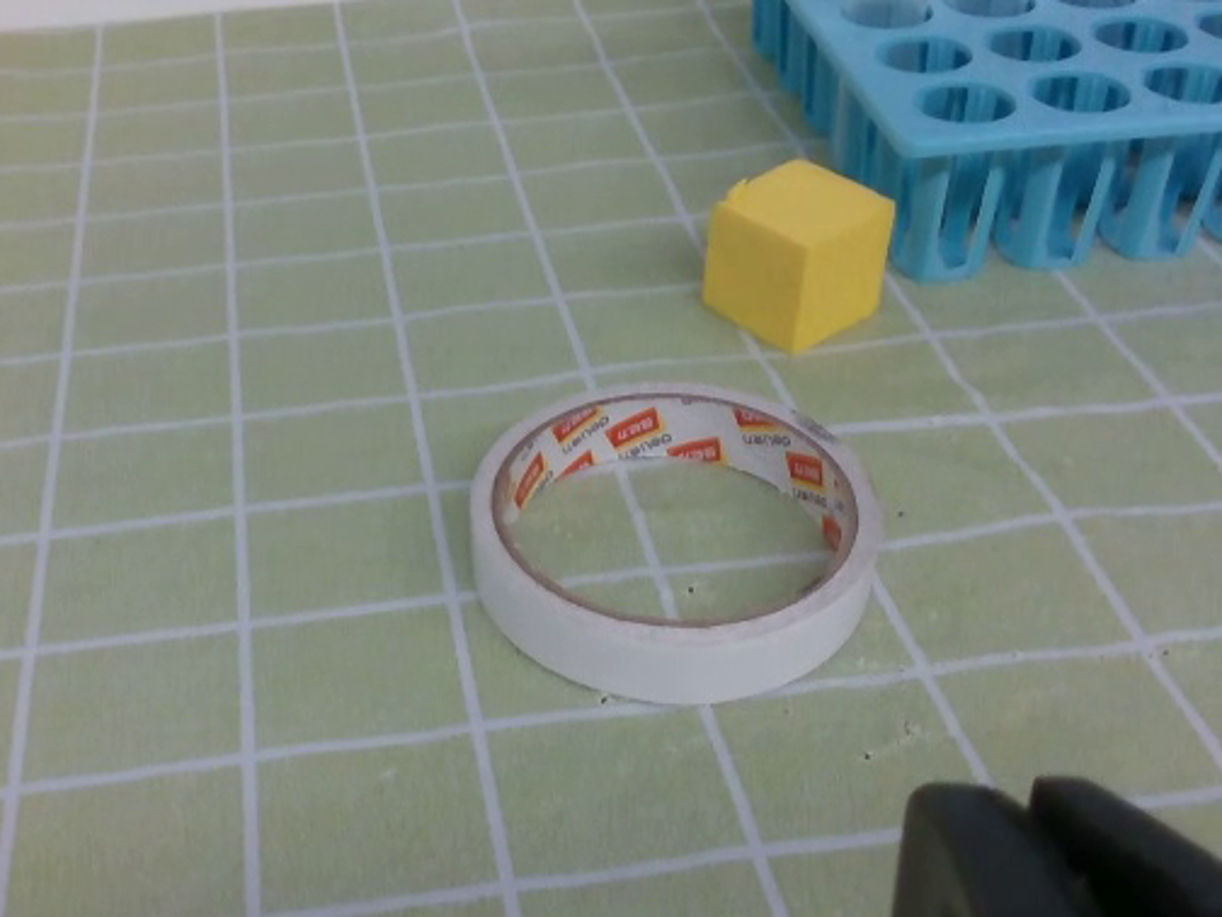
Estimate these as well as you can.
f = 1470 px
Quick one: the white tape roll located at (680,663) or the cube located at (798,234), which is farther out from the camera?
The cube is deeper.
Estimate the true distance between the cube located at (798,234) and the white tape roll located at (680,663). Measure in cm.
Just about 16 centimeters.
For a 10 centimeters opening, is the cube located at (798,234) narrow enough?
Yes
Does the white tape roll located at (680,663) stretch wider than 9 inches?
No
